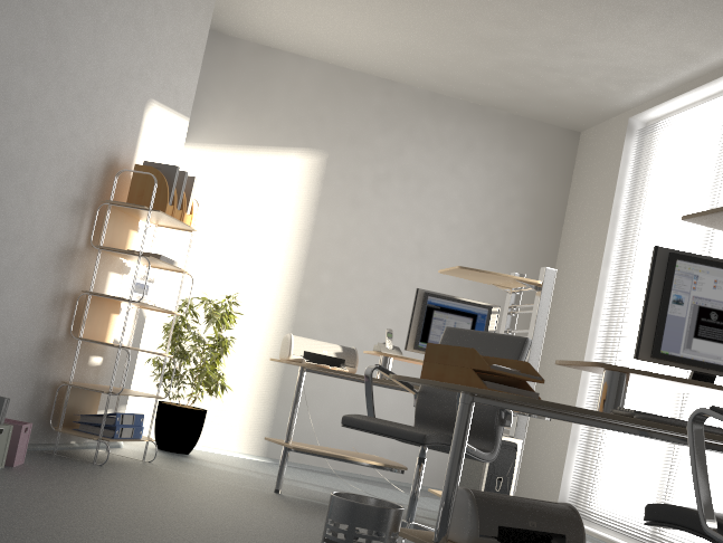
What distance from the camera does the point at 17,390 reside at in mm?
5018

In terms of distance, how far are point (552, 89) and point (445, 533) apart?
4.87 m

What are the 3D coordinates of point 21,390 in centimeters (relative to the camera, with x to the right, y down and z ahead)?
(-174, 61, 506)

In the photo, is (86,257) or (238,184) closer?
(86,257)

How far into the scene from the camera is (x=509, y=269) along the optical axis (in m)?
7.70

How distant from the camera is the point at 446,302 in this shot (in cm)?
588

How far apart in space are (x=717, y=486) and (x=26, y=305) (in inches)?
146

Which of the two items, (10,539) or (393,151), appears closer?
(10,539)

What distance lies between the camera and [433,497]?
6.98m

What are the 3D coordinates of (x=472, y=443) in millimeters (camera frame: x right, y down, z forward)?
(506, 785, 4502)

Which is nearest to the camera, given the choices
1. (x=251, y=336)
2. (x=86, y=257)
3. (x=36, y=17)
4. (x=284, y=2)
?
(x=36, y=17)

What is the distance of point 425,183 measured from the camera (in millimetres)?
7596

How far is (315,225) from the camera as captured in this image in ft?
24.2

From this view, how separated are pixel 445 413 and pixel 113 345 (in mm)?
1798

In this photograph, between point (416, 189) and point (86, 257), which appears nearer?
point (86, 257)

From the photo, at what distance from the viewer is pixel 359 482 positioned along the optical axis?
704cm

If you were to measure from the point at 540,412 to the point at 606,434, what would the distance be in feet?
12.9

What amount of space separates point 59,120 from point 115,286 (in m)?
1.18

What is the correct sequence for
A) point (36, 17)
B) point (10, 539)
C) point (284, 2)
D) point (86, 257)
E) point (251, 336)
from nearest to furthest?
point (10, 539)
point (36, 17)
point (86, 257)
point (284, 2)
point (251, 336)

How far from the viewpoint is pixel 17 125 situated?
15.4 feet

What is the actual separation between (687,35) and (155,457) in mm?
3989

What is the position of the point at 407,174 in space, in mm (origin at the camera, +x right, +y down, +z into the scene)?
(348, -732, 7566)

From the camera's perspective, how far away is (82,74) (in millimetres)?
5146
